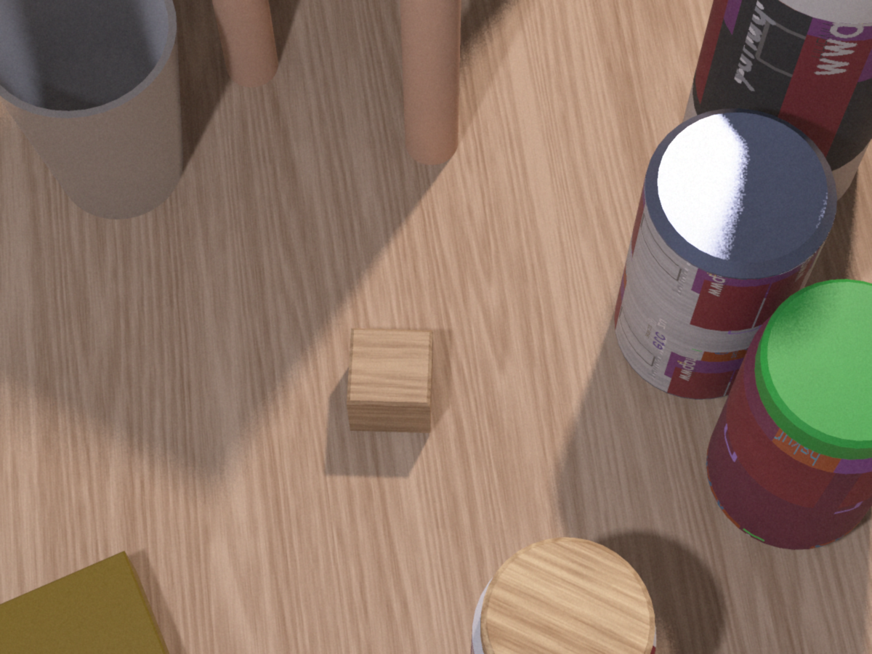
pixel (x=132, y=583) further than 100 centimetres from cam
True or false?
false
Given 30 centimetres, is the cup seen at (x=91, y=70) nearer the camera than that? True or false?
false
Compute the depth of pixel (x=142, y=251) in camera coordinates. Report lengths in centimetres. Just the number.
72.2
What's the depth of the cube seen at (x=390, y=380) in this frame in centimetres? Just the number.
66.5
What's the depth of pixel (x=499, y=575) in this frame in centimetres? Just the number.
56.6
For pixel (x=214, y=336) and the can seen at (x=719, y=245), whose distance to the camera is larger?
pixel (x=214, y=336)
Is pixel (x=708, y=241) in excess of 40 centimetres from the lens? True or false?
true
